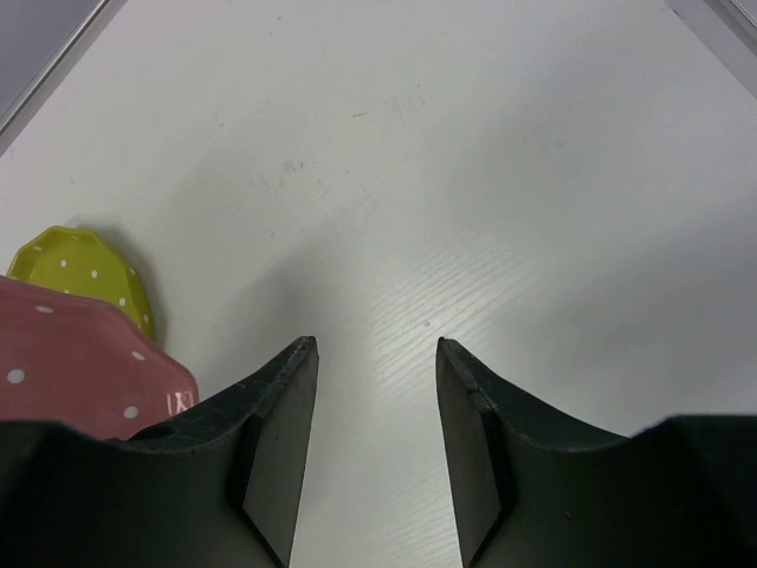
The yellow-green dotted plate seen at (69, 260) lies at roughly 16.8 inches from the camera.
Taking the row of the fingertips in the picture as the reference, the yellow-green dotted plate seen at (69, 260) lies above it.
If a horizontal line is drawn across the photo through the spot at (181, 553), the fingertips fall above it.
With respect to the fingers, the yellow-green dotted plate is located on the left.
